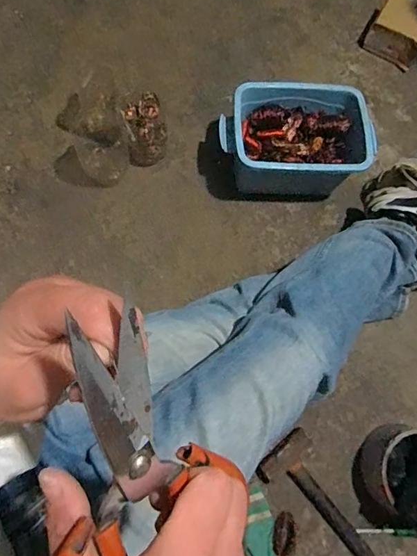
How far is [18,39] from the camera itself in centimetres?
100.4

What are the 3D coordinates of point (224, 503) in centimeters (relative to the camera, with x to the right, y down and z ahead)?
(0.7, 10.7, 21.4)

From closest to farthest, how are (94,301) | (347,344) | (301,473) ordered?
1. (94,301)
2. (347,344)
3. (301,473)

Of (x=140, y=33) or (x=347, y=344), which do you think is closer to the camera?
(x=347, y=344)

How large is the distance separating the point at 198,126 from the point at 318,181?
303mm

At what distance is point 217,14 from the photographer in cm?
104.8

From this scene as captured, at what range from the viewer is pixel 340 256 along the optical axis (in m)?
0.708

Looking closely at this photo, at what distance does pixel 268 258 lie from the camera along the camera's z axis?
0.891 m

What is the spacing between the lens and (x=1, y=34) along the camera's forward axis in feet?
3.298

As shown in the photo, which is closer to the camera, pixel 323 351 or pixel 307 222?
pixel 323 351

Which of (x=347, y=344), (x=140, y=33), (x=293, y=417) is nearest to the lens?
(x=293, y=417)

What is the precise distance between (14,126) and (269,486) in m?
0.914

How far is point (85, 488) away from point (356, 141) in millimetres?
839

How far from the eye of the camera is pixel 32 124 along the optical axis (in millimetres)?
936

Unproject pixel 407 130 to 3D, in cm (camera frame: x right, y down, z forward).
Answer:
(45.7, -34.2, 97.6)

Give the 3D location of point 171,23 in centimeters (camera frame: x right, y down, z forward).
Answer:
(-9.4, -64.4, 102.9)

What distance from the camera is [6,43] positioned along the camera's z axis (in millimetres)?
998

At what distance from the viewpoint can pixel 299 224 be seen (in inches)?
35.60

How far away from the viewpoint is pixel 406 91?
99.7cm

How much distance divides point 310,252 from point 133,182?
0.414 metres

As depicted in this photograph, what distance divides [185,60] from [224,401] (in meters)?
0.829

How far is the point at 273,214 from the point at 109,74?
1.627ft

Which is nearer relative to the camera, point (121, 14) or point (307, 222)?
point (307, 222)
